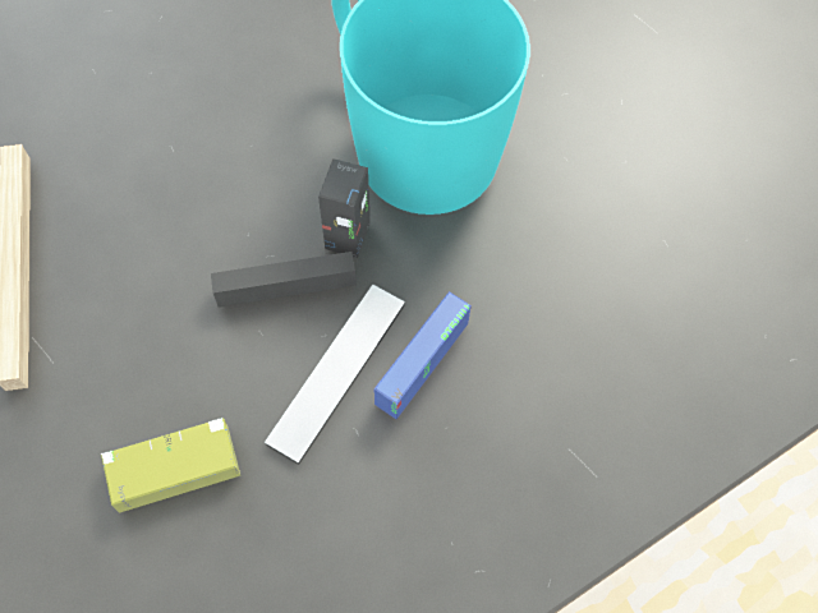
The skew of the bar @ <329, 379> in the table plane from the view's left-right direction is 59°.
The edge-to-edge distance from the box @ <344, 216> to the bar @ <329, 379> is 20 mm.
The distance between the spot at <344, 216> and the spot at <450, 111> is 116 mm.
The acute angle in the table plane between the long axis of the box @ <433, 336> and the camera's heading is 33°.
